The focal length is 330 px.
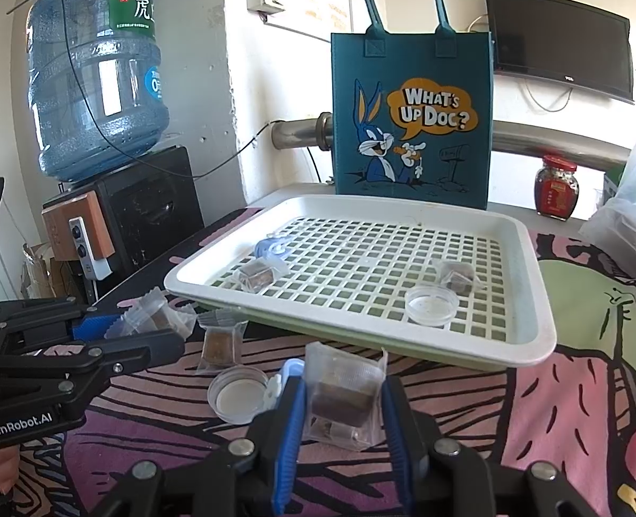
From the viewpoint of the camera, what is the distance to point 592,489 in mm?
92

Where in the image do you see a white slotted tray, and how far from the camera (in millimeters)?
[533,314], 184 millimeters

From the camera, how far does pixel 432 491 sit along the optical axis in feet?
0.193

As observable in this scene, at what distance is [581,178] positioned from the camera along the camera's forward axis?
431 millimetres

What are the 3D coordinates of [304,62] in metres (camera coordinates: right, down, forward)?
(-0.044, -0.499, 0.719)

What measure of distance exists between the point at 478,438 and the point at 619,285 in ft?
0.926

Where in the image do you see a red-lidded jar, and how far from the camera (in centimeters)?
(556,188), 42.0 centimeters

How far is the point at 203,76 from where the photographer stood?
52.7cm

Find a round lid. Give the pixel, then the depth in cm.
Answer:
[237,393], 19.3 cm

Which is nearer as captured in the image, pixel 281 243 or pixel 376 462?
pixel 376 462

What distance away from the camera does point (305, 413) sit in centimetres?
11.2

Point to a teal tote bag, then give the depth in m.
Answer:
(411, 118), 0.470 m

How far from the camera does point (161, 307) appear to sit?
159 millimetres

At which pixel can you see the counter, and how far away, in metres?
(587, 420), 0.131 metres

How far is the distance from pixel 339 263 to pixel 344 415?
215 millimetres

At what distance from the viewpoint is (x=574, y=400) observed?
147 millimetres

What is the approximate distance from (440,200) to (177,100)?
542mm

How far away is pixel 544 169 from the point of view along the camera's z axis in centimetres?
43.8

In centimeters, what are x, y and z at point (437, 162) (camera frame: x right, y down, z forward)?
(18.3, -15.6, 47.6)

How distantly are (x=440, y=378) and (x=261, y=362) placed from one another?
0.125 m

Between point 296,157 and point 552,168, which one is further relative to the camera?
point 296,157

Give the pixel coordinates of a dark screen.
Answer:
(561, 43)
